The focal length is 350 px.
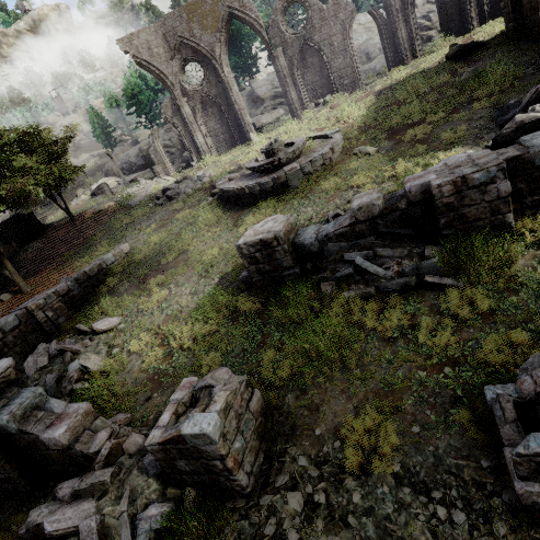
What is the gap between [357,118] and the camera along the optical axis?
18246 millimetres

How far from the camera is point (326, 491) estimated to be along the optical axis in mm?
4727

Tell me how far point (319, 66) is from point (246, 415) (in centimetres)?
2564

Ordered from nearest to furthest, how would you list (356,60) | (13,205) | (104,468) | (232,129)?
(104,468) < (13,205) < (356,60) < (232,129)

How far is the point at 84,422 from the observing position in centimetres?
676

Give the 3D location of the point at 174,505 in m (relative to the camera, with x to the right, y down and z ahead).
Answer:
(-1.43, 3.53, 5.16)

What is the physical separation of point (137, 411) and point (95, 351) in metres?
3.88

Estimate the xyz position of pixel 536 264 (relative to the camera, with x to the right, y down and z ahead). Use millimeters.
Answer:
(4760, -95, 6282)

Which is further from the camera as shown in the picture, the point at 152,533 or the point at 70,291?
the point at 70,291

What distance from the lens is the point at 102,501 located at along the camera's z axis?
5487 mm

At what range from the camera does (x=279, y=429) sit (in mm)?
5824

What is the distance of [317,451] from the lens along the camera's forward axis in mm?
5245

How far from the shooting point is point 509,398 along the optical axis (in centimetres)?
424

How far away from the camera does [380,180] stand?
38.1 ft

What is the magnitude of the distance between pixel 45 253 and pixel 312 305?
2302 centimetres

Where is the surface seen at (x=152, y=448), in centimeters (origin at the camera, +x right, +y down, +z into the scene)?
(-172, 262, 508)

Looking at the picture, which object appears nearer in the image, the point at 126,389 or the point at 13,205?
the point at 126,389

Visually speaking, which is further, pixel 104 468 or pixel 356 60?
pixel 356 60

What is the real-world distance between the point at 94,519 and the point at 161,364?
408 cm

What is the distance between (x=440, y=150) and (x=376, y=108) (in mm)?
6671

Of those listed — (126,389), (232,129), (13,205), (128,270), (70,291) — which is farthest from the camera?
(232,129)

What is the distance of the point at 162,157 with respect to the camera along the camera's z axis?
2833 cm

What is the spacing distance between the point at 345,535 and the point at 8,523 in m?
6.81
